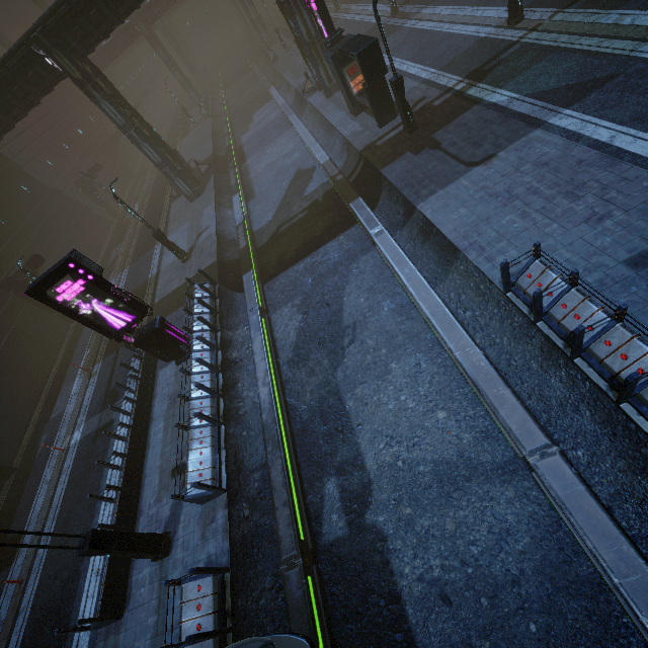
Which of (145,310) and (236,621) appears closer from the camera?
(236,621)

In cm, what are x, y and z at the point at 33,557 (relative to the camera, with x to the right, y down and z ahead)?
(-1149, 924, 1283)

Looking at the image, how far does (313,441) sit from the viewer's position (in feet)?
35.2

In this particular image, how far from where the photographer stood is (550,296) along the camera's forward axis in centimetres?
790

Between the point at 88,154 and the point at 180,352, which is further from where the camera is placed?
the point at 88,154

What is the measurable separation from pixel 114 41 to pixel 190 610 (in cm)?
6249

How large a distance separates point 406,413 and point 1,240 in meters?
31.6

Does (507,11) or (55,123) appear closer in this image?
(507,11)

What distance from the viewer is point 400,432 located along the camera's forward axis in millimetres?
9500

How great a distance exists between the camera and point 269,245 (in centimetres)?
1911

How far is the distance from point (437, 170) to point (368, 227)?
11.8 feet

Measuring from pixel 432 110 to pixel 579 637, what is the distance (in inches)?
760

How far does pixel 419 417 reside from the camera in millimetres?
9469

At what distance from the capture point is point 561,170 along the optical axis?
10367 millimetres

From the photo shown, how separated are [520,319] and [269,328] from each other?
32.3 feet

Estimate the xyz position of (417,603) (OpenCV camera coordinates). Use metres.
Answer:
(2.10, 6.28, 7.27)

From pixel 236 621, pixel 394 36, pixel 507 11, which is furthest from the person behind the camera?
pixel 394 36

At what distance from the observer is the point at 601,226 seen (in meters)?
8.73

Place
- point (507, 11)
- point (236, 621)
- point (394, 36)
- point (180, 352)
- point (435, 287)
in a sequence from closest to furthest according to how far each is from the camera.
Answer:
point (236, 621)
point (435, 287)
point (180, 352)
point (507, 11)
point (394, 36)

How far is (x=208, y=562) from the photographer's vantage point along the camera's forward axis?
9.09 metres

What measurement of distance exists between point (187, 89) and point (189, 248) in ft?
139

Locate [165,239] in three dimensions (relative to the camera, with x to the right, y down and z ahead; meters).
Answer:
(-9.86, -5.26, 20.16)

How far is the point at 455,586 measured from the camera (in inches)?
280
